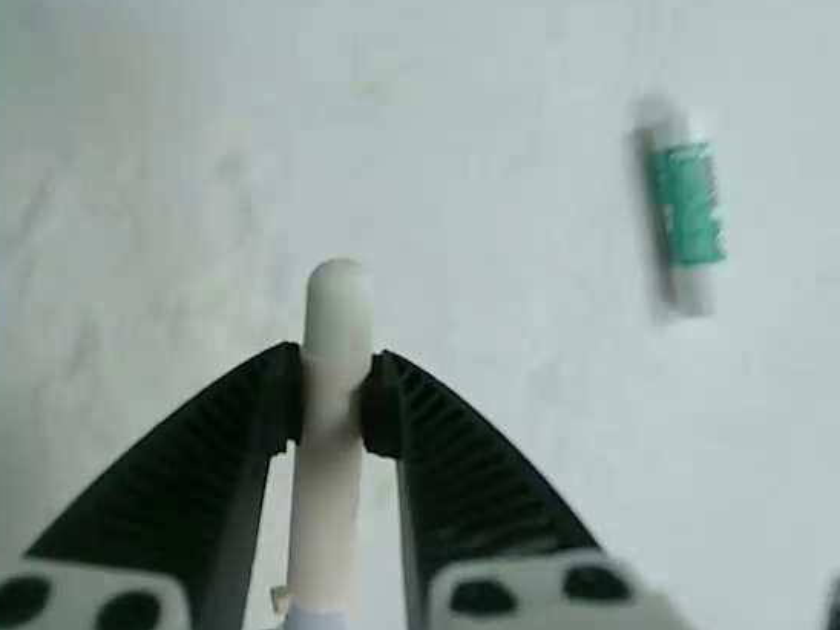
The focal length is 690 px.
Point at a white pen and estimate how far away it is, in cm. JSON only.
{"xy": [334, 296], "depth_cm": 12.9}
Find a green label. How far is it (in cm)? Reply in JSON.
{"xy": [682, 204], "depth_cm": 27.6}
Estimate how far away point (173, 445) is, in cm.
10.6
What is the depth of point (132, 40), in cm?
25.9
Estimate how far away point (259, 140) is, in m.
0.265
